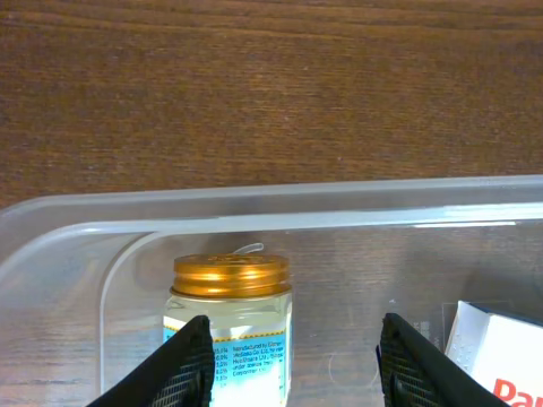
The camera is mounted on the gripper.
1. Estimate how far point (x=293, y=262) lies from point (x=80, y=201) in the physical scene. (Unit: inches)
Roughly 3.7 in.
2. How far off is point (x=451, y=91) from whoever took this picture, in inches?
Roughly 6.0 in.
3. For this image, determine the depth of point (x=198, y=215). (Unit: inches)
Roughly 6.2 in.
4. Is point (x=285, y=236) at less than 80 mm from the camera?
Nope.
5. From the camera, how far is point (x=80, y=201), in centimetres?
Roughly 16.3 cm.
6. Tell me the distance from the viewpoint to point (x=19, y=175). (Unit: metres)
Roughly 0.167 m.
